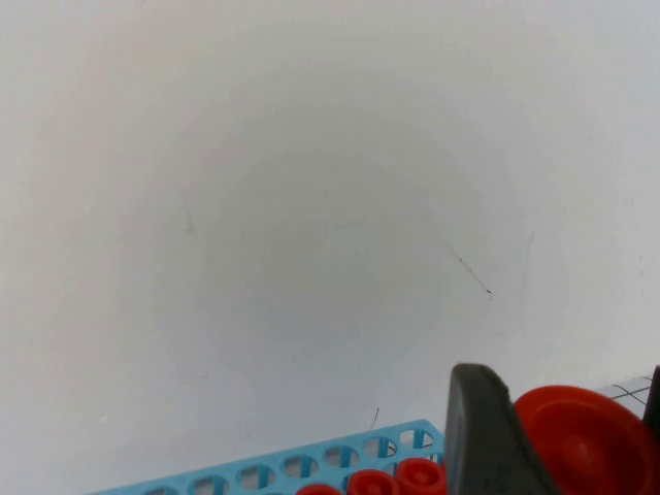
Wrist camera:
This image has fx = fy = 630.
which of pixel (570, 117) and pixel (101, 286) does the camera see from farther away pixel (570, 117)
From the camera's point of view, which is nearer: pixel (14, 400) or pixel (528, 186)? pixel (14, 400)
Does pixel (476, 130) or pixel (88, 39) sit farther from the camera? pixel (476, 130)
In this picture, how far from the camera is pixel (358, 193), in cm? 46.2 cm
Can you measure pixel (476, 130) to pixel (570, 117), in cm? 10.2 cm
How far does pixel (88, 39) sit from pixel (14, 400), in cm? 22.5 cm
